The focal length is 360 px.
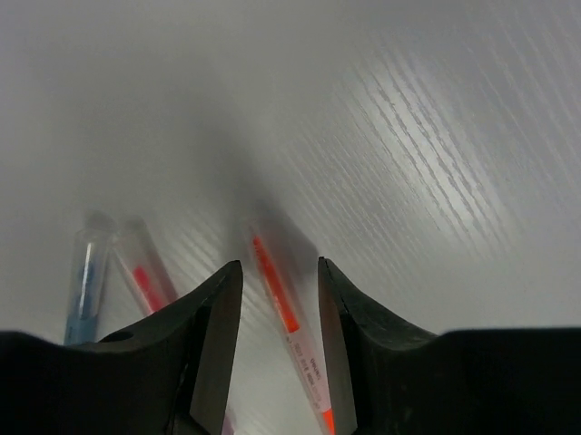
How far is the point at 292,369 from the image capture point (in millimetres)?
173

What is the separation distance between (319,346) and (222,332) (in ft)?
0.245

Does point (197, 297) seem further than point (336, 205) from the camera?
No

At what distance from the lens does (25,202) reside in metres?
0.145

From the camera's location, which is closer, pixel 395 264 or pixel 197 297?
pixel 197 297

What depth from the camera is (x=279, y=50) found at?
0.128 metres

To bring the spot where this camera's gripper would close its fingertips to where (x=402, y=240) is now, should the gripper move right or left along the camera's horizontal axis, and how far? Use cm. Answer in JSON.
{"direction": "right", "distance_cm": 5.2}

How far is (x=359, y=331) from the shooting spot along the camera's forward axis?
0.247 feet

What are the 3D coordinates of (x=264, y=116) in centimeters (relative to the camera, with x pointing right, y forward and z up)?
(-1.0, 13.5, 3.9)

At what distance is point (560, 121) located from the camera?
136mm

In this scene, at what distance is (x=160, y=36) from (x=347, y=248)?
108 millimetres

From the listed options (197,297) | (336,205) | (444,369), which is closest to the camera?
(444,369)

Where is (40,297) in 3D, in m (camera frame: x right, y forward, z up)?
(-0.113, 0.159, -0.035)

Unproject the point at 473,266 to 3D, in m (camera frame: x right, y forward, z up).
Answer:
(0.079, 0.155, -0.020)

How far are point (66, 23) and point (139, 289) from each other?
0.106 metres

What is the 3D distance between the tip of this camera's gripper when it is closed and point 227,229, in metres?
0.027

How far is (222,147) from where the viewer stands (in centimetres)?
13.8

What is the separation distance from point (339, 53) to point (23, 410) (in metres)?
0.129

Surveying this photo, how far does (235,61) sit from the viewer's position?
12.9 centimetres

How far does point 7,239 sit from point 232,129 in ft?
0.354

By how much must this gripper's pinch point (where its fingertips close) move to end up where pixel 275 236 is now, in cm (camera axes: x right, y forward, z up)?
(-0.2, 0.1, 1.3)

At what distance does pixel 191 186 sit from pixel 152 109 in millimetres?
32

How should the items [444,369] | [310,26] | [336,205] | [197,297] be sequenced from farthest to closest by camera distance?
1. [336,205]
2. [310,26]
3. [197,297]
4. [444,369]

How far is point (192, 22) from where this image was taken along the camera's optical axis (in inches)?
4.90

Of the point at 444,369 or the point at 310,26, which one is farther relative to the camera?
the point at 310,26

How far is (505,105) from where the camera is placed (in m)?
0.134

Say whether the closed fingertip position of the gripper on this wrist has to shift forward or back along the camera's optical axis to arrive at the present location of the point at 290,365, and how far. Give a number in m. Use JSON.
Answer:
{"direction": "forward", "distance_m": 0.023}
